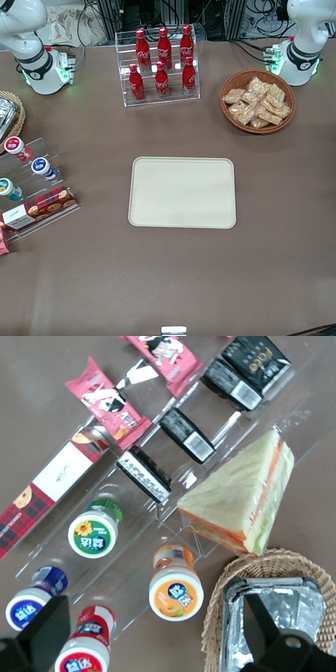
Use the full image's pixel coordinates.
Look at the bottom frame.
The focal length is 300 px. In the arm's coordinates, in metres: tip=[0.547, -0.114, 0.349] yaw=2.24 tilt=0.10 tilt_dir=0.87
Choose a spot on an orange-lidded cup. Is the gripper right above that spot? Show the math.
Orange-lidded cup: at (175, 591)
Going straight down, the gripper lands at: (166, 499)
Error right in the picture ≈ 0.010 m
Error up in the picture ≈ -0.073 m
Picture right, in the arm's axes = (cos(yaw), sin(yaw)) = (cos(2.24), sin(2.24)) = (-0.620, 0.784)
Picture up, in the arm's axes = (-sin(yaw), cos(yaw)) = (-0.784, -0.620)
Move = error right · picture right + error up · picture up = 0.010 · (-0.620, 0.784) + (-0.073) · (-0.784, -0.620) = (0.051, 0.053) m
Goal = tip + move = (0.547, -0.114) + (0.051, 0.053) = (0.598, -0.061) m
Distance to move = √(0.051² + 0.053²) = 0.074 m
Lined up (within 0.02 m)? 0.074 ≥ 0.02, so no
